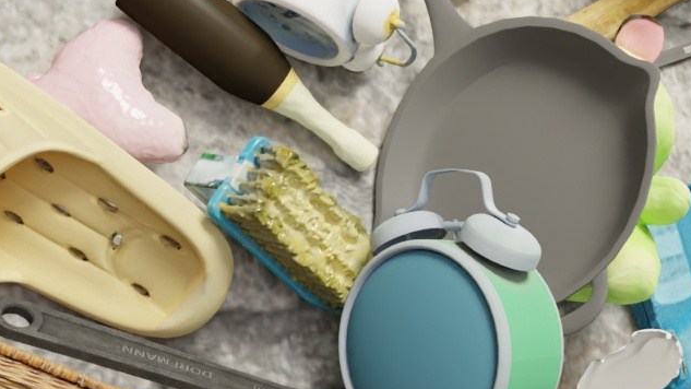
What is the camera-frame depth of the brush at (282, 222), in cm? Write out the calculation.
Edges: (195, 165), (346, 294)
Real span across the line of sight ≈ 12.1 cm
Apparent span = √((346 − 195)² + (294 − 165)²) = 199 px
Focal length ≈ 1000 px
Depth = focal length × real span / apparent span = 1000 × 12.1 / 199 = 60.8 cm
